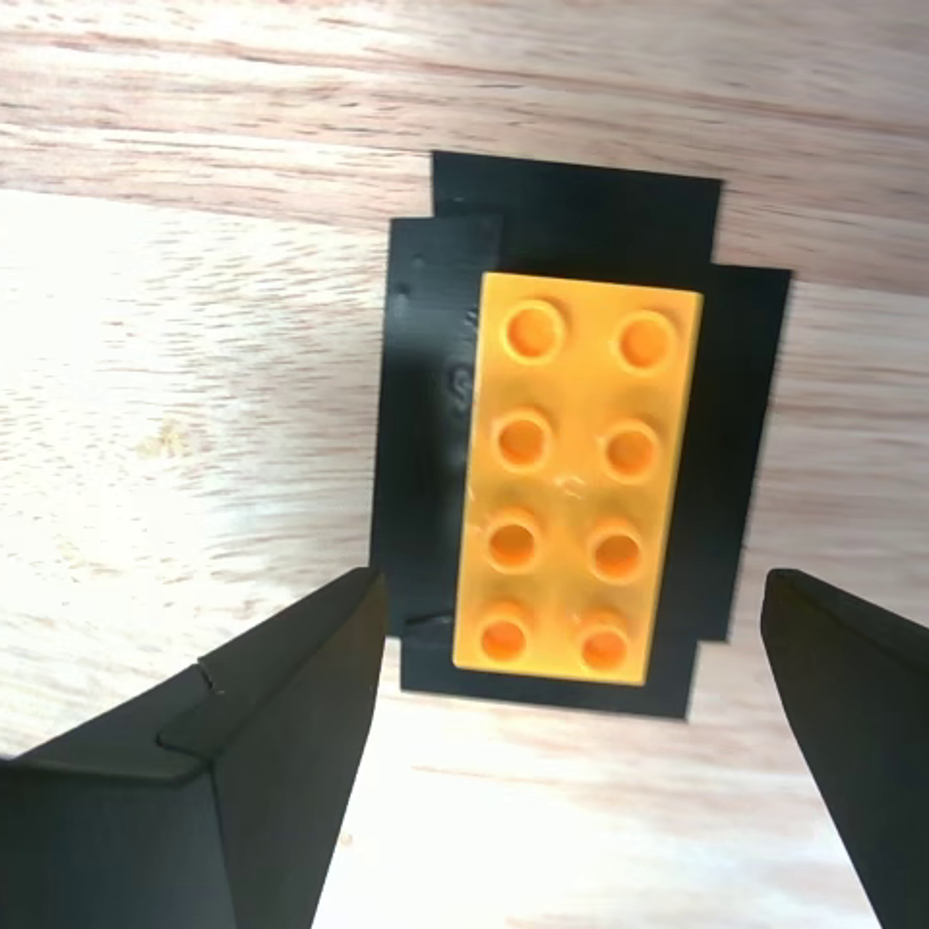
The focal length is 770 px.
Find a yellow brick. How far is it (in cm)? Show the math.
Pixel: (583, 359)
Edges: (557, 675), (593, 282)
Apparent span = sqrt((593 - 557)^2 + (675 - 282)^2) = 395 px
Physical span: about 6.5 cm
Distance from the camera = focal length * physical span / apparent span = 770 * 6.5 / 395 = 12.7 cm
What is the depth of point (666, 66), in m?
0.128
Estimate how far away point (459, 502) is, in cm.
14.5
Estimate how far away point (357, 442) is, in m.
0.145
